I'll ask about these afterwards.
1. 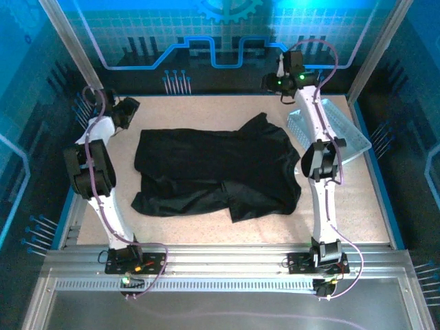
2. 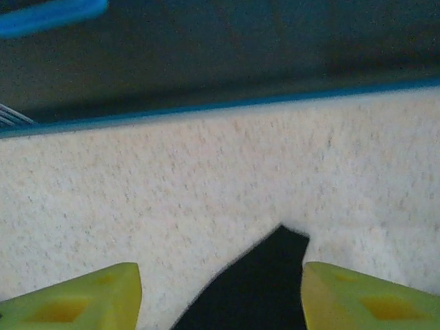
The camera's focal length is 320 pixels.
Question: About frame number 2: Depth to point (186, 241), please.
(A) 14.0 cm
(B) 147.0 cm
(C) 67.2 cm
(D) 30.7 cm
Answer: (D) 30.7 cm

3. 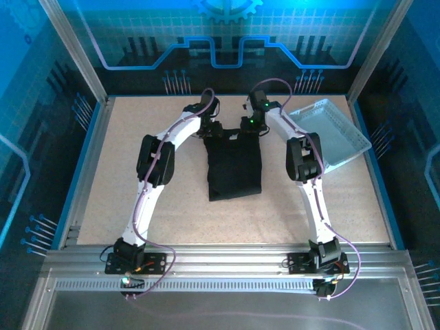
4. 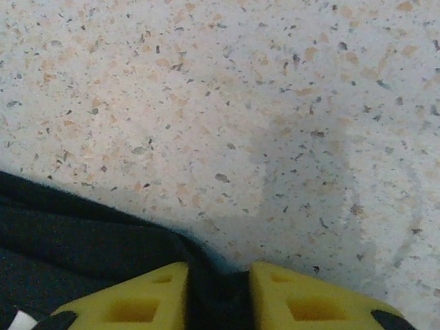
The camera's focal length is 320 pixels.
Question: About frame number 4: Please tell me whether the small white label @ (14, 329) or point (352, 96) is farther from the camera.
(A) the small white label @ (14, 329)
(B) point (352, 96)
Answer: (A) the small white label @ (14, 329)

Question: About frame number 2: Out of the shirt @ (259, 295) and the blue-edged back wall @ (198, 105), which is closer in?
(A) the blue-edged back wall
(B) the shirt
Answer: (B) the shirt

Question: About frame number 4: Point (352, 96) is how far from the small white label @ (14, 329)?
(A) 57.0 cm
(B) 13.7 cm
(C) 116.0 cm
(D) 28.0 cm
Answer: (B) 13.7 cm

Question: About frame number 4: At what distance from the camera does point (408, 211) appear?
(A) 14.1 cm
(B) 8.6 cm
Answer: (B) 8.6 cm

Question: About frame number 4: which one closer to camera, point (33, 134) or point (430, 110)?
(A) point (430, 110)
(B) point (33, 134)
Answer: (A) point (430, 110)

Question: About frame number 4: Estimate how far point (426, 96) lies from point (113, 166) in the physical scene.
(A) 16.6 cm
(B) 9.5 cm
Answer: (B) 9.5 cm

